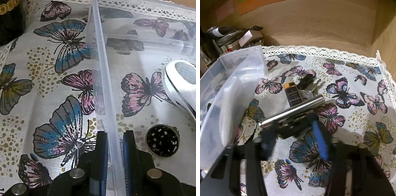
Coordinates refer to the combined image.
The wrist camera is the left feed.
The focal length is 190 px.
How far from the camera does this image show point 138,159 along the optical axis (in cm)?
8.9

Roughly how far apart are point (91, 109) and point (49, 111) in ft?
0.141

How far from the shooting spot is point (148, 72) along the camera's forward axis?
0.749 ft

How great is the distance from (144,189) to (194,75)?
0.156 m

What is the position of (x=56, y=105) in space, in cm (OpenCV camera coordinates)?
(-4.3, 0.8, 18.9)

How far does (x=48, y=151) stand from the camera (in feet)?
0.533

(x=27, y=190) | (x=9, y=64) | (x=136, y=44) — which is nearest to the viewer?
(x=27, y=190)

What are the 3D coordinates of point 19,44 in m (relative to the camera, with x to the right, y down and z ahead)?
(-0.107, -0.069, 0.230)

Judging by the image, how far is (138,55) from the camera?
0.245 meters

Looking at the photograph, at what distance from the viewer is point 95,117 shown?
18.8 centimetres

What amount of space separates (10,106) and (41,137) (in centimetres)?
5.0

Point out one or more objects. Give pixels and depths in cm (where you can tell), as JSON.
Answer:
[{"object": "round grinder", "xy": [162, 140], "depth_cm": 16.6}, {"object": "lace-edged butterfly-print cloth", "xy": [54, 87]}]

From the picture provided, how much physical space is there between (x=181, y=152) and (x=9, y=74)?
212mm

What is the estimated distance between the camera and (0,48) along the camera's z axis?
232 millimetres

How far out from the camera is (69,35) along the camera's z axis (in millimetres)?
246

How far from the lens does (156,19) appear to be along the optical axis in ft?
0.710

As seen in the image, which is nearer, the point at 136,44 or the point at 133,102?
the point at 133,102
